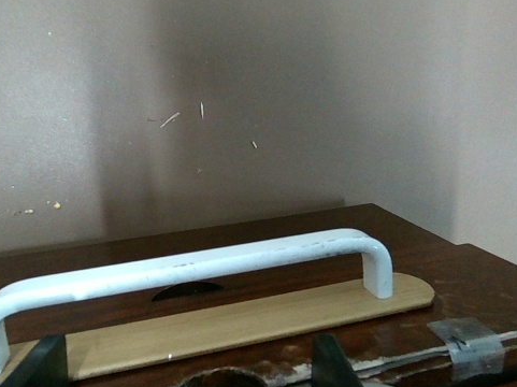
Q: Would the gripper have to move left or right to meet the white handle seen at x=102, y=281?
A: Left
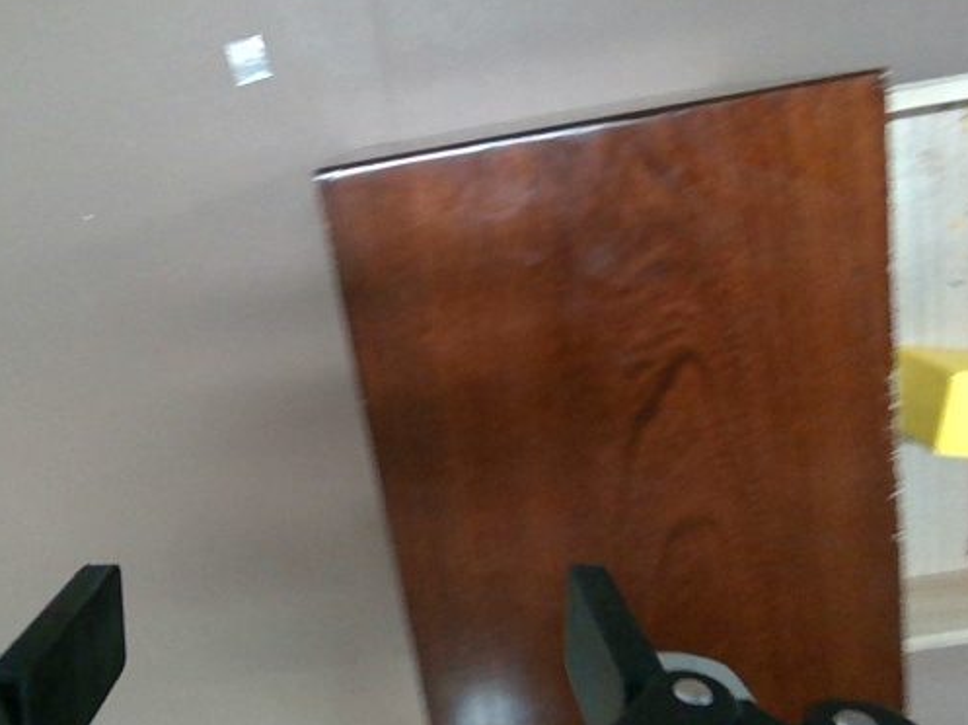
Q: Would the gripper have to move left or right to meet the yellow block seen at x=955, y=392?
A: Right
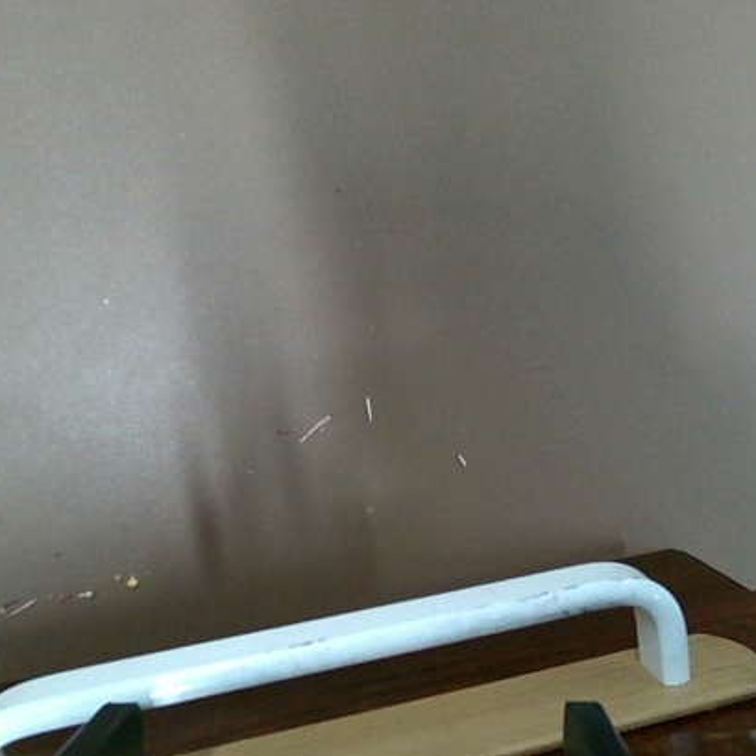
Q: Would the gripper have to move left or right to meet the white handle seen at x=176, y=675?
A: Left
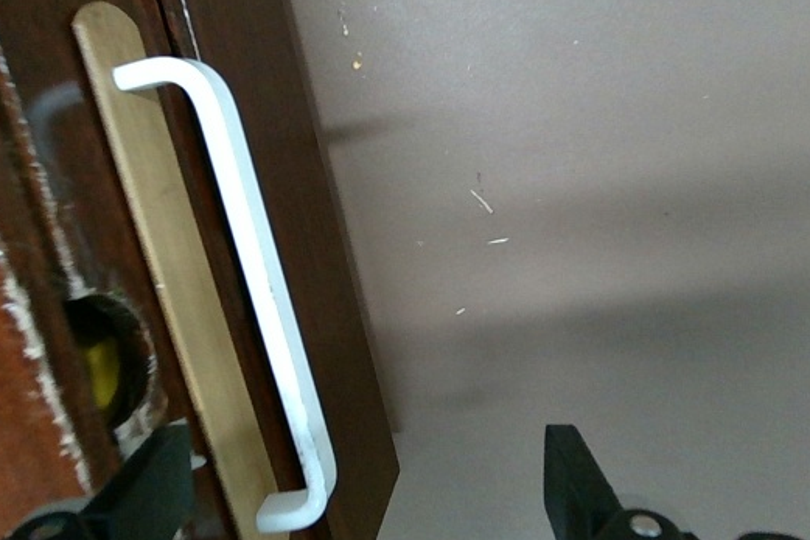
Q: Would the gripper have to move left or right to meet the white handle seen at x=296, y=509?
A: Left
